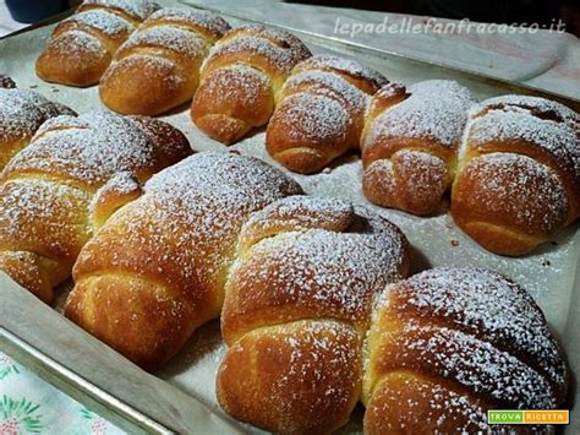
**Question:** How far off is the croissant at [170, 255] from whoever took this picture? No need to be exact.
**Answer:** ~44 cm.

